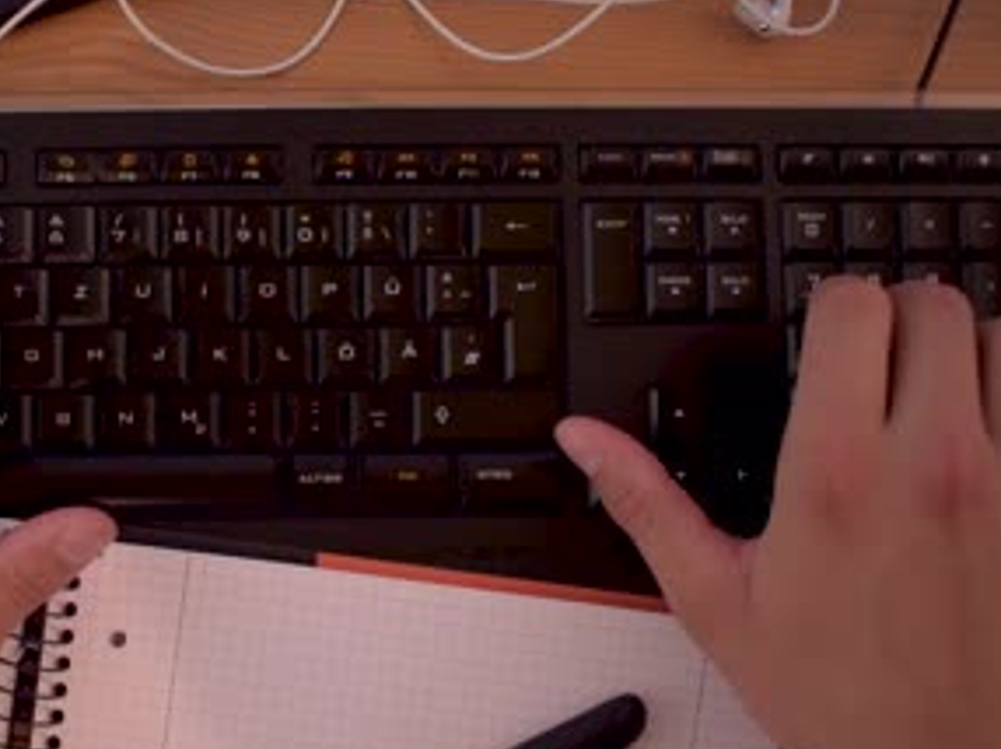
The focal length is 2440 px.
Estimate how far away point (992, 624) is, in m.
0.72
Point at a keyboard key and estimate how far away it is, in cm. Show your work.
Pixel: (484, 418)
Edges: (414, 421), (558, 414)
Span in pixels = √((558 − 414)² + (421 − 414)²) = 144 px
Real span ≈ 4.6 cm
Distance = focal length × real span / span in pixels = 2440 × 4.6 / 144 = 77.9 cm
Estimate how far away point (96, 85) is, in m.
0.82
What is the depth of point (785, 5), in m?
0.82
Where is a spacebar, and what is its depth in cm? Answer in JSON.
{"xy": [145, 481], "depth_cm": 77.3}
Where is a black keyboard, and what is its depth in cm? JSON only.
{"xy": [365, 299], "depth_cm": 77.9}
